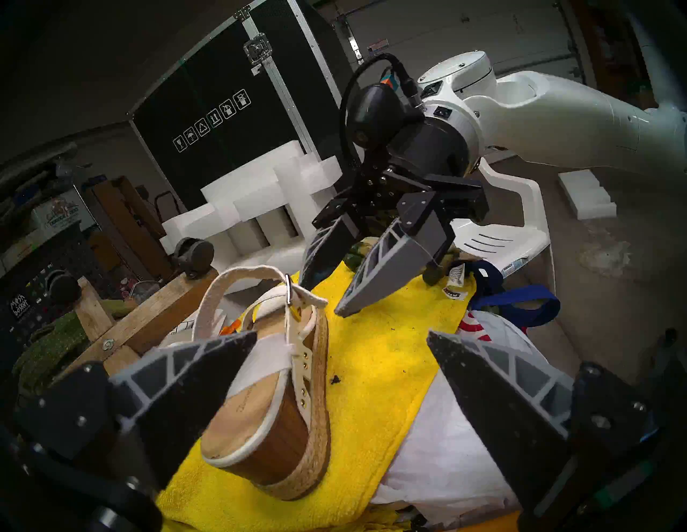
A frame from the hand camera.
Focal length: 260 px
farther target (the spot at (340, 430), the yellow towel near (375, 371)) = the yellow towel near (375, 371)
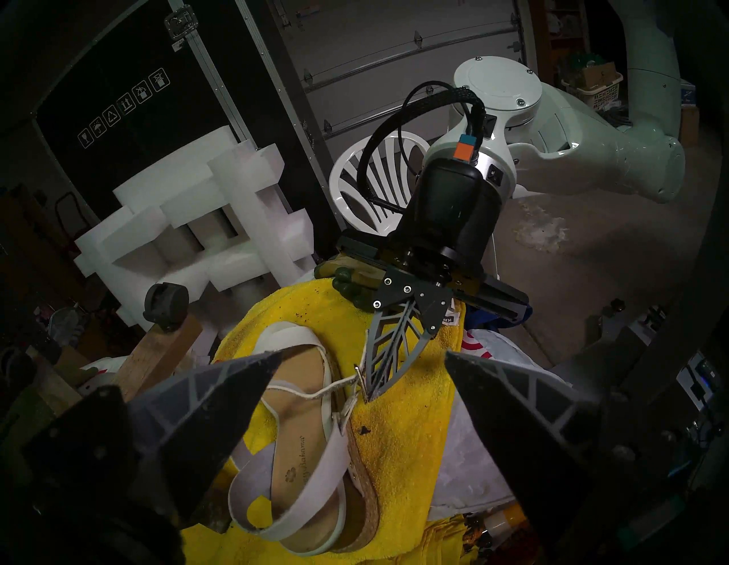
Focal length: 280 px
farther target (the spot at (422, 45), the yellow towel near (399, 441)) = the spot at (422, 45)
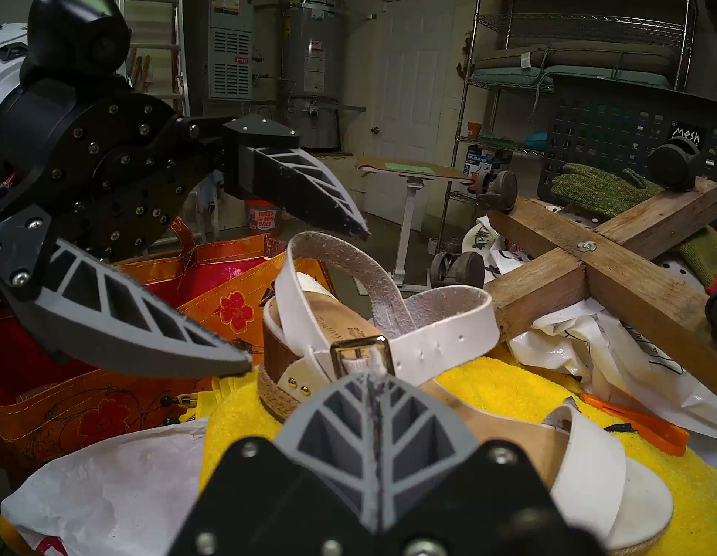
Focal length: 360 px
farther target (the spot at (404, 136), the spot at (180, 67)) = the spot at (404, 136)
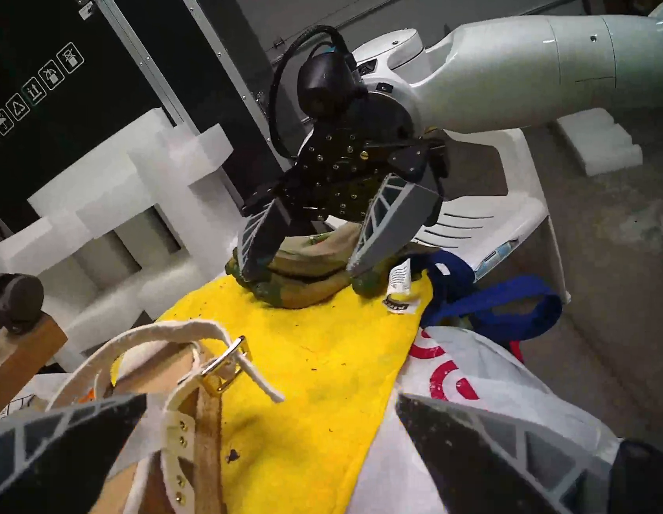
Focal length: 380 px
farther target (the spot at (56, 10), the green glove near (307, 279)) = the spot at (56, 10)
